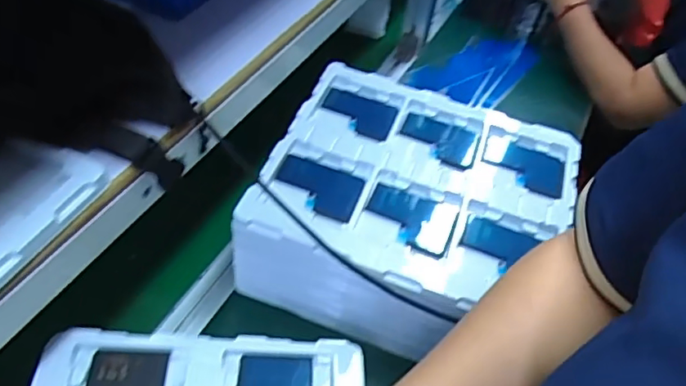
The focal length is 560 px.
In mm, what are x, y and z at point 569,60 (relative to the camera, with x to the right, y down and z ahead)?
(383, -225, 949)

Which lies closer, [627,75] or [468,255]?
[468,255]

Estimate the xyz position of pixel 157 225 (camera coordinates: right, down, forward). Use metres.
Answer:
(-0.223, 0.039, 0.664)

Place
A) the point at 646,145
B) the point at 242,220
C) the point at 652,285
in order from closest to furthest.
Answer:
the point at 652,285
the point at 646,145
the point at 242,220

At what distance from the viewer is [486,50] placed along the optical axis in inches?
40.71

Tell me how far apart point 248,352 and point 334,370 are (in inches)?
3.14

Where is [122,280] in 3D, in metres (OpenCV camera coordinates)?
(-0.260, 0.104, 0.650)

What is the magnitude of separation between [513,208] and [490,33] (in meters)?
0.562

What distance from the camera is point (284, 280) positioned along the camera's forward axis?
575 millimetres

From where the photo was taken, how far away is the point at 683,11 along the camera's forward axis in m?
0.903

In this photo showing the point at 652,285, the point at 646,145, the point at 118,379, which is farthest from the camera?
the point at 118,379

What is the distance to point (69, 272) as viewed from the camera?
1.382 ft

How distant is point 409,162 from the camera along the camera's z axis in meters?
0.609

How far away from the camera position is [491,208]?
0.581 metres

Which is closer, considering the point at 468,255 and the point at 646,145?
the point at 646,145

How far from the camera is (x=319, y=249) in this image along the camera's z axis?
52.1cm

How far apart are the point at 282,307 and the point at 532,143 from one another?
0.345m

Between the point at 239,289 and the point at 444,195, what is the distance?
0.814 feet

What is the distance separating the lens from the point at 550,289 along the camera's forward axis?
1.151 feet

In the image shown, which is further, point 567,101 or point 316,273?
point 567,101

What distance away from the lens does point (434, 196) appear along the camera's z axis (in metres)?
0.587

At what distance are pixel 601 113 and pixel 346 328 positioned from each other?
22.99 inches

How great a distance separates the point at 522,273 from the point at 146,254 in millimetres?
456
